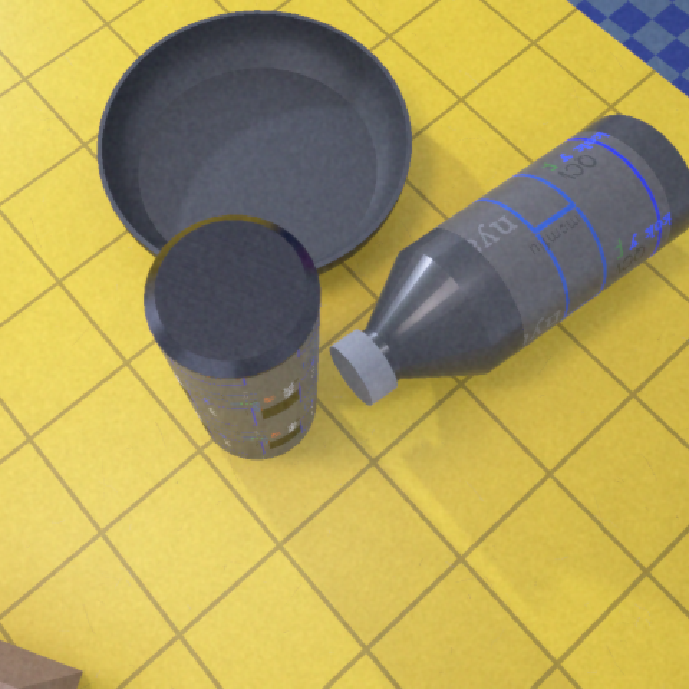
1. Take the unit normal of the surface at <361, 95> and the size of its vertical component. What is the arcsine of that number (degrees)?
41
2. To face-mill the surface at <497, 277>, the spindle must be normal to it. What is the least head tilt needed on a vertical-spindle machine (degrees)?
14
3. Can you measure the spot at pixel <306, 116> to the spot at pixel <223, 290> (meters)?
0.20
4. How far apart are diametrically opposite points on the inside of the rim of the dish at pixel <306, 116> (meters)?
0.15
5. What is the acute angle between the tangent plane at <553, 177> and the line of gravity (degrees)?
63
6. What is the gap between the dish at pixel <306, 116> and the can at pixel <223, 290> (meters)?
0.02
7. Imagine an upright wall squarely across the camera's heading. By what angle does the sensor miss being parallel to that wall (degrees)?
71
